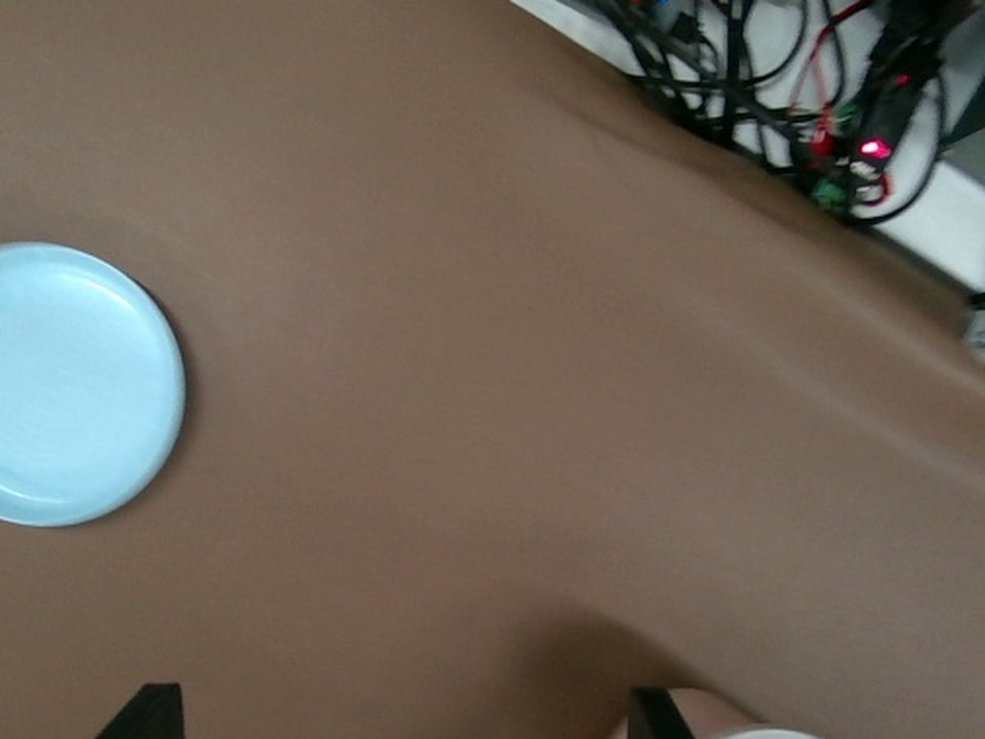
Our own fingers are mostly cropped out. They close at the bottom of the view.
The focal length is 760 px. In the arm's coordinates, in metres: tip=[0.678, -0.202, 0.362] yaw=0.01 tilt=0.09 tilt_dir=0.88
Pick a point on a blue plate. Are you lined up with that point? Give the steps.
Blue plate: pixel (38, 365)
Spot straight below the gripper: (407, 524)
Gap right in the picture ≈ -0.245 m
Gap up in the picture ≈ 0.114 m
Picture right, in the arm's axes = (cos(yaw), sin(yaw)) = (cos(0.01), sin(0.01)) = (1.000, 0.010)
Picture up, in the arm's axes = (-sin(yaw), cos(yaw)) = (-0.010, 1.000)
Move = gap right · picture right + gap up · picture up = -0.245 · (1.000, 0.010) + 0.114 · (-0.010, 1.000) = (-0.246, 0.112) m
Goal = tip + move = (0.678, -0.202) + (-0.246, 0.112) = (0.432, -0.090) m
Distance to move = √((-0.246)² + 0.112²) = 0.270 m
Lined up (within 0.02 m)? 0.270 ≥ 0.02, so no
